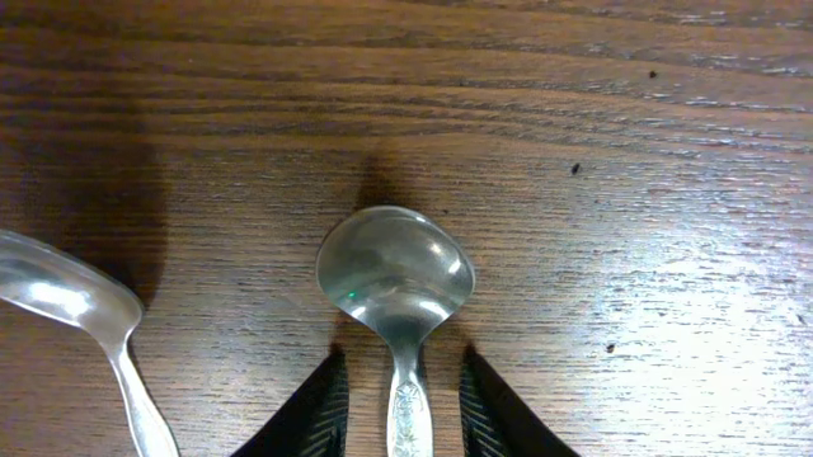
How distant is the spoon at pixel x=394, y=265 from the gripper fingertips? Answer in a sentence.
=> The distance from the fingertips to the spoon at pixel x=394, y=265 is 3.2 centimeters.
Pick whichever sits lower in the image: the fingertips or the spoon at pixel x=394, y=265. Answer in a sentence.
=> The fingertips are lower in the image.
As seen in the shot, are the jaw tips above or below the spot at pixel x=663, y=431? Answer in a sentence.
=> In the shot, the jaw tips are above the spot at pixel x=663, y=431.
